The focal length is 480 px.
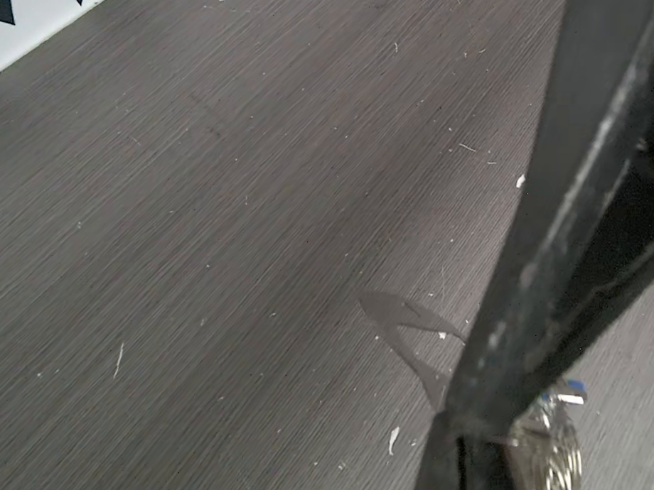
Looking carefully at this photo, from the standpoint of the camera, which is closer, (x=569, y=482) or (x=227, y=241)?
(x=569, y=482)

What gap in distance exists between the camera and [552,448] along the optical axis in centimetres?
28.0

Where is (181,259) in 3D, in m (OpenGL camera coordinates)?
(-0.111, -0.007, -0.445)

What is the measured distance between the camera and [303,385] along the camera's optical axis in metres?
0.38

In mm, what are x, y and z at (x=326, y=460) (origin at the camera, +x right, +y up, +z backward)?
(6, -133, -357)

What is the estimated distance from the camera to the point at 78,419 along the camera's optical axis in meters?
0.42

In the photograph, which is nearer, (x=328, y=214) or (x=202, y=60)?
(x=328, y=214)

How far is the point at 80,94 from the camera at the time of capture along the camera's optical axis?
0.55 m

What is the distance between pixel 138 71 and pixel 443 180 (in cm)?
34.1

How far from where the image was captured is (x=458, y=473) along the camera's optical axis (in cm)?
7.5

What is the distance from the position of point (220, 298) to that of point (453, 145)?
0.23m

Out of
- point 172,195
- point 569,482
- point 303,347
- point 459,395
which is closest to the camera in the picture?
point 459,395

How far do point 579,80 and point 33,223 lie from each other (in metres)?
0.52

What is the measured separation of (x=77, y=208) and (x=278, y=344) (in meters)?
0.23

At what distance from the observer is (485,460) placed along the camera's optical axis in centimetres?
7.6

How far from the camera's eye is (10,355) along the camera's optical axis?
17.89 inches

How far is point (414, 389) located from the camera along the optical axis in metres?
0.35

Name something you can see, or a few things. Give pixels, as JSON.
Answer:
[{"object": "blue key tag", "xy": [569, 393]}, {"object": "keyring", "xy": [554, 464]}]
